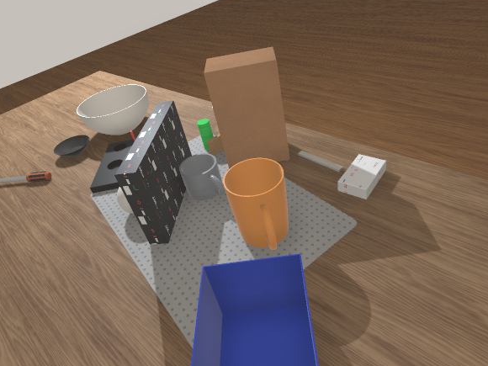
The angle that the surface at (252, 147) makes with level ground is 90 degrees.
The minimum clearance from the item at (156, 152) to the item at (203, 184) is 5 millimetres.
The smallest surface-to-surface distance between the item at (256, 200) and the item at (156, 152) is 117 millimetres.
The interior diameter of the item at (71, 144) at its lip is 86 millimetres.
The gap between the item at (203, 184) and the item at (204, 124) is 97 millimetres.
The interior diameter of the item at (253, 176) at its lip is 85 millimetres.
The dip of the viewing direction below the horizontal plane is 38 degrees.
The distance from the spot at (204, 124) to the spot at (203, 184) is 170 millimetres.
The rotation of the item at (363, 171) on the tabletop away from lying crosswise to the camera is 52 degrees.
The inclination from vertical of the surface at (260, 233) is 4 degrees.
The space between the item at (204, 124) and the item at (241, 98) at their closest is 39 millimetres.
